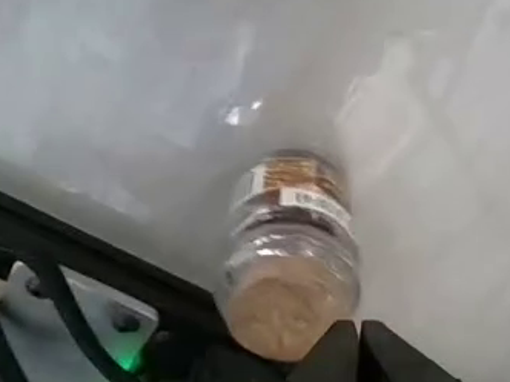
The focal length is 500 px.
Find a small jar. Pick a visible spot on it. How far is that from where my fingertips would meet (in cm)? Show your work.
Where the fingertips would meet: at (361, 345), depth ≈ 11.0 cm
Small jar: at (289, 292), depth ≈ 11.9 cm
Forward = object depth - fingertip depth = 11.9 - 11.0 = 0.9 cm
Right of the fingertips ≈ -1.6 cm
Down from the fingertips ≈ -1.1 cm
Total distance = √(forward² + right² + down²) = √(0.9² + (-1.6)² + (-1.1)²) = 2.1 cm
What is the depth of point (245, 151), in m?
0.161
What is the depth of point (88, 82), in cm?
14.7
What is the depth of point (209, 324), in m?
0.181
